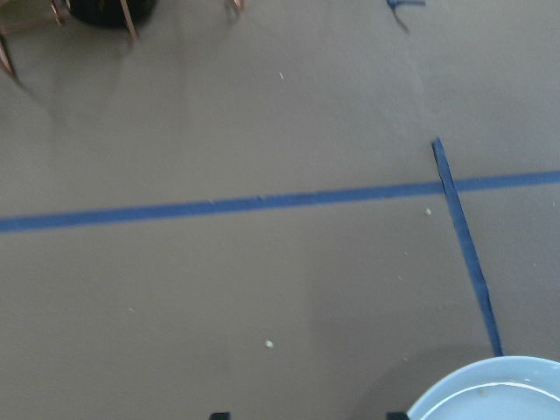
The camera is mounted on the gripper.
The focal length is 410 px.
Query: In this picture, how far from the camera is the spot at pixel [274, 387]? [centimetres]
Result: The camera is 22.8 centimetres from the spot at pixel [274, 387].
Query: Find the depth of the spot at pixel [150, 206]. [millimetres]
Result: Depth: 259 millimetres.
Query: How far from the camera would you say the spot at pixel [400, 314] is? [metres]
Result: The spot at pixel [400, 314] sits about 0.253 metres away.
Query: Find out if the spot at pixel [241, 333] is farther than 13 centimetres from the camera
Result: yes
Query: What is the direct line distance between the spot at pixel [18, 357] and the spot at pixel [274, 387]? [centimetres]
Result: Estimated: 13.9 centimetres.
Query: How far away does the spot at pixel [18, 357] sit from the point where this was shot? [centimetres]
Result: 21.8 centimetres, roughly.
